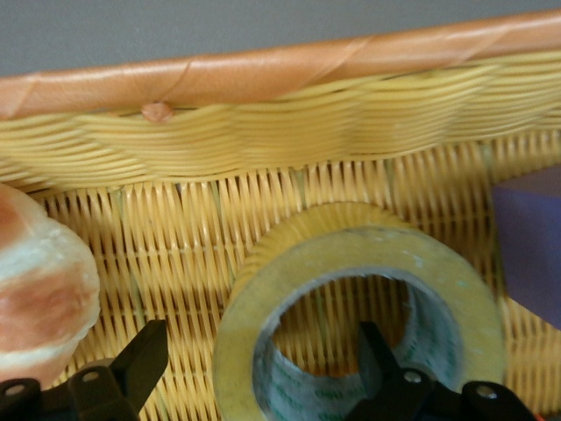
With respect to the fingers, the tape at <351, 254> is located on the right.
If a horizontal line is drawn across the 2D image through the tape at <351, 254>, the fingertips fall below it.
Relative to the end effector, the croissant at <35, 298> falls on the left.
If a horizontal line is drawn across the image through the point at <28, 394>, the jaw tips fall above it.
